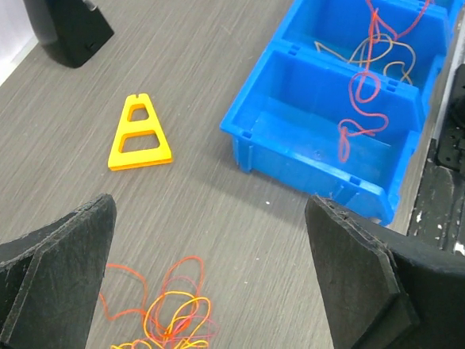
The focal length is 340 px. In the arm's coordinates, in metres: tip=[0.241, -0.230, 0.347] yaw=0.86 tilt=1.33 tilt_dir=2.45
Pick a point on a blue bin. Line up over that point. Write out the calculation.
Blue bin: pixel (299, 138)
Where the gripper would land: (236, 285)
Offset right in the image: about 0.102 m
Offset up in the image: about 0.216 m
Image right, in the arm's axes = (cos(yaw), sin(yaw)) = (cos(0.86), sin(0.86)) = (0.652, 0.758)
Image up, in the arm's axes = (-sin(yaw), cos(yaw)) = (-0.758, 0.652)
Move = offset right * image right + offset up * image up = 0.102 * (0.652, 0.758) + 0.216 * (-0.758, 0.652) = (-0.097, 0.218) m
Goal = tip + move = (0.241, -0.230) + (-0.097, 0.218) = (0.144, -0.012) m
Distance to move = sqrt((-0.097)^2 + 0.218^2) = 0.239 m
Already lined up (within 0.02 m)? 0.239 >= 0.02, so no
